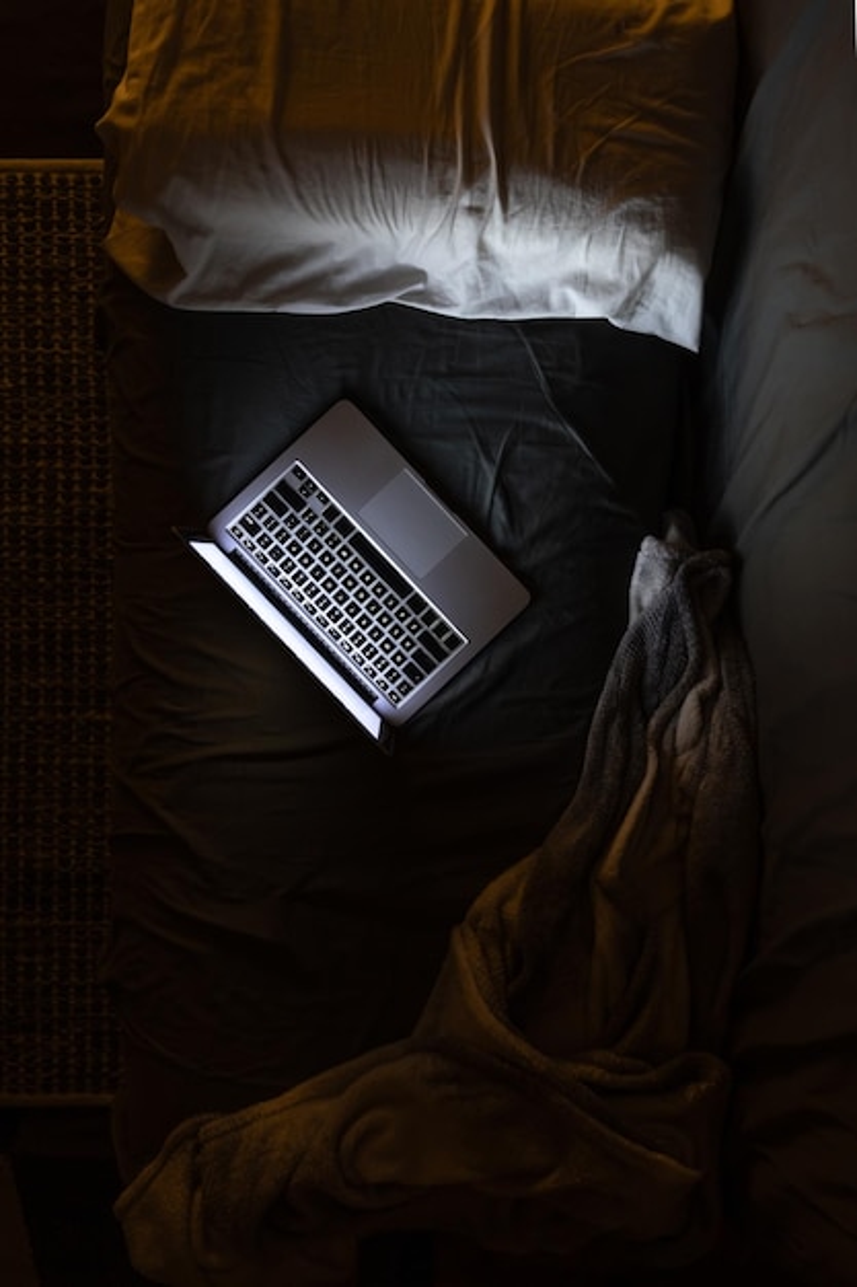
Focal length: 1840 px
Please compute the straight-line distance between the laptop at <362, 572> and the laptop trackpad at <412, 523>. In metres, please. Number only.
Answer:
0.08
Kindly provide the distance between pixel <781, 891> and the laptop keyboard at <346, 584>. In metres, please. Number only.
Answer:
0.56
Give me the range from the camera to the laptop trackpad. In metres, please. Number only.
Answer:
2.01
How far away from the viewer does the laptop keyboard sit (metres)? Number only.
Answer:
1.99
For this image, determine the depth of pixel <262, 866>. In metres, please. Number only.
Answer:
2.00
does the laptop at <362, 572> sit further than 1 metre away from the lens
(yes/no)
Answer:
yes
